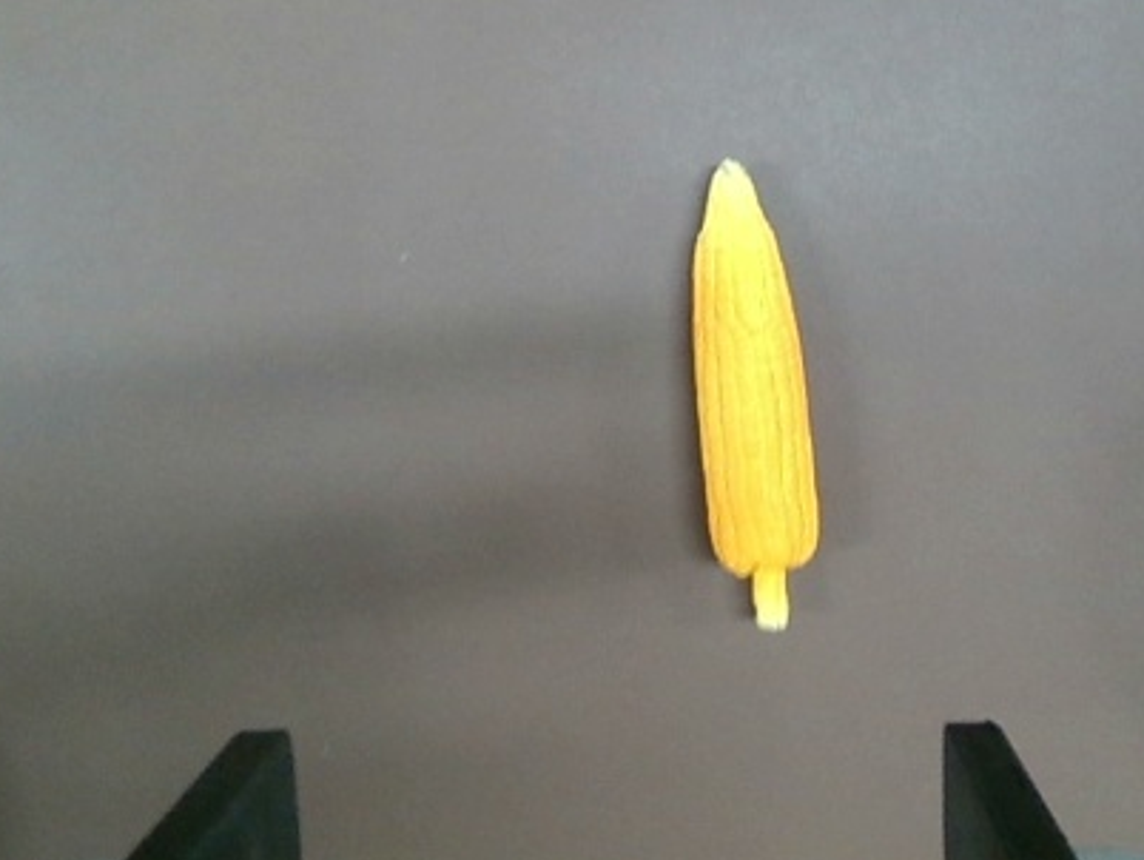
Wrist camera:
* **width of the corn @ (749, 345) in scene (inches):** 2
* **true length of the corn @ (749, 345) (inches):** 8
